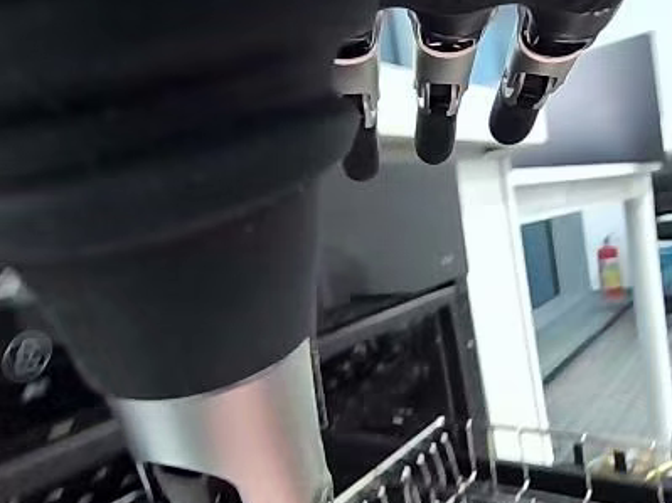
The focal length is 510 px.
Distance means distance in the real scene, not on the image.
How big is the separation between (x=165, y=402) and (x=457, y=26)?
0.111 metres

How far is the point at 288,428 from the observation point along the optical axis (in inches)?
3.16

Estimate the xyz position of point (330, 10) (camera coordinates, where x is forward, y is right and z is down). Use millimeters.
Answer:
(53, 0, -24)

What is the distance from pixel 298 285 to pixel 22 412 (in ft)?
0.465

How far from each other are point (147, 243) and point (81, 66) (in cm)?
1.8

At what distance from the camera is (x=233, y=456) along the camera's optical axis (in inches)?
3.07

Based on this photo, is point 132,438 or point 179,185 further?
point 132,438

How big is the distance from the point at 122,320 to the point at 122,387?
0.047 ft

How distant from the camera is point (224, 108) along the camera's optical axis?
0.052m

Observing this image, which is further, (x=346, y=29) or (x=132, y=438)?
(x=132, y=438)

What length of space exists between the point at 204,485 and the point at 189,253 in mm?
44

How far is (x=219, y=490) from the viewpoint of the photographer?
8.1 cm

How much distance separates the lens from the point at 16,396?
0.164 metres

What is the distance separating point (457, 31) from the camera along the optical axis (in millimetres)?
132

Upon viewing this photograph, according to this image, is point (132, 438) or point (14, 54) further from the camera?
point (132, 438)

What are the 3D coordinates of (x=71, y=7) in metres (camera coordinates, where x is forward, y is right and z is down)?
(0.043, -0.021, -0.020)

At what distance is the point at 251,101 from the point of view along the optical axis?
53 mm

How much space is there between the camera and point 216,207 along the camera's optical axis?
54mm

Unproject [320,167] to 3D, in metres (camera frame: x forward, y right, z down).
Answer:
(0.061, -0.002, -0.010)

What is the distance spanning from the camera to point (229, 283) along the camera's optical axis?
0.063 metres
